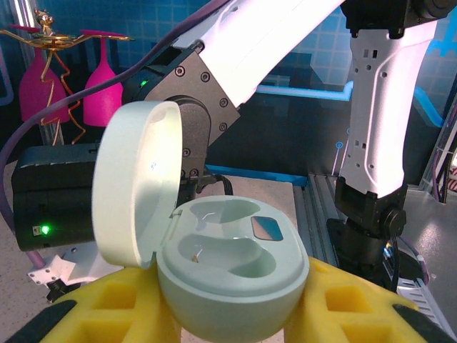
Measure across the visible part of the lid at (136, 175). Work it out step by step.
True size: about 4.6 cm
Opposite edges: (129, 266), (143, 102)
Apparent size = sqrt((143 - 129)^2 + (266 - 102)^2) = 165 px
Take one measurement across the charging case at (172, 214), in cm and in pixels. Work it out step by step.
True size: about 6.7 cm
Opposite edges: (101, 142), (282, 326)
Apparent size = sqrt((282 - 101)^2 + (326 - 142)^2) = 258 px
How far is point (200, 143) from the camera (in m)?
0.18
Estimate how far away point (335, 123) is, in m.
0.67
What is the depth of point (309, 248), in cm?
48.3
